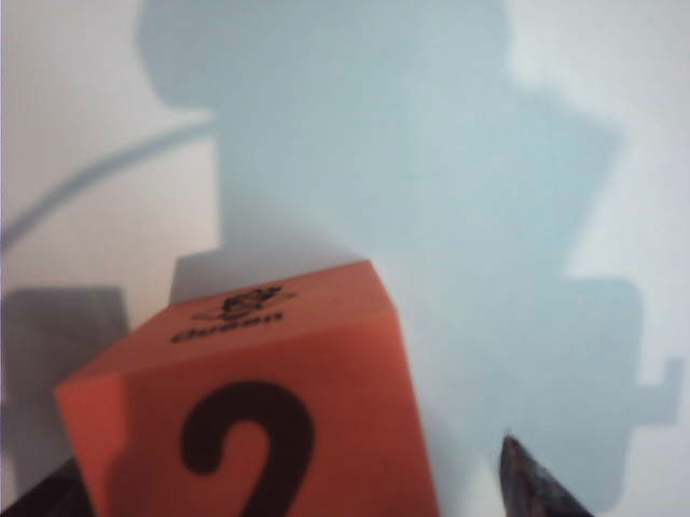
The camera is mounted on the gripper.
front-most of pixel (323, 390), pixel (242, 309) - Pixel (323, 390).
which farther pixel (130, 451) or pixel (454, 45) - Pixel (454, 45).
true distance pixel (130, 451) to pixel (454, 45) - 0.104 meters.
